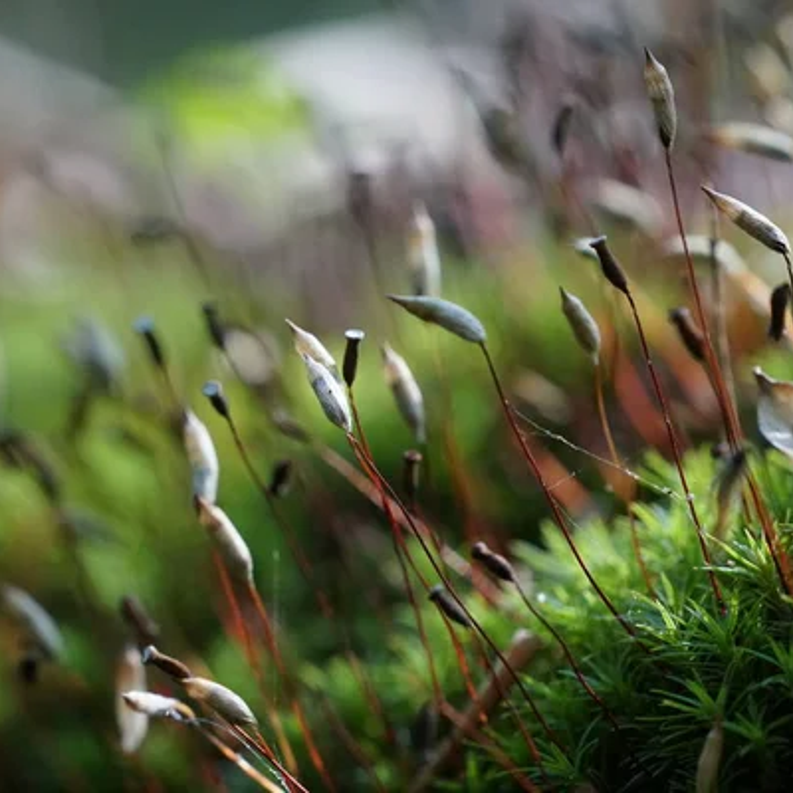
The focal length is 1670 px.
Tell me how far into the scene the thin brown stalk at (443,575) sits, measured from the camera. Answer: approx. 0.085m
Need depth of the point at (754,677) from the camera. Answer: approx. 0.085m
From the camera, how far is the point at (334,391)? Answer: approx. 0.083m
